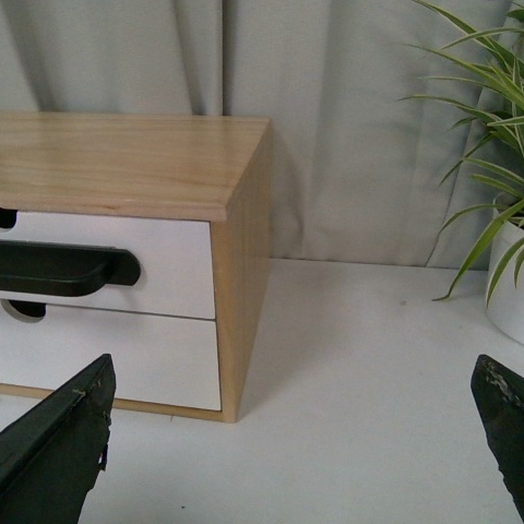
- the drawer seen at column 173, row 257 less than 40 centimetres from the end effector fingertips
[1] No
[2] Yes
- [2]
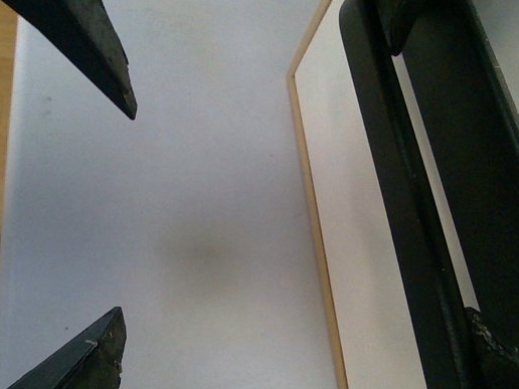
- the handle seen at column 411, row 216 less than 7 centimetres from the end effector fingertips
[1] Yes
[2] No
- [1]
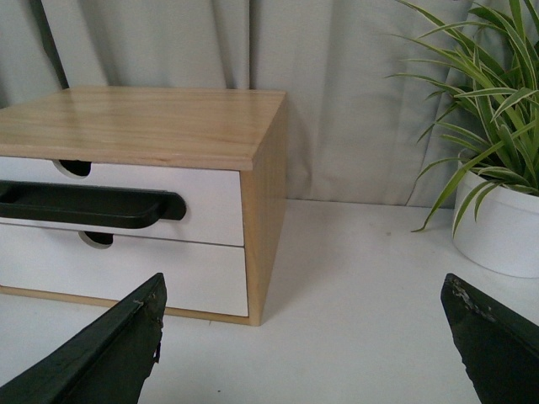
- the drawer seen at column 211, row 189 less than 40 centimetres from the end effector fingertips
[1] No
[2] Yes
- [2]
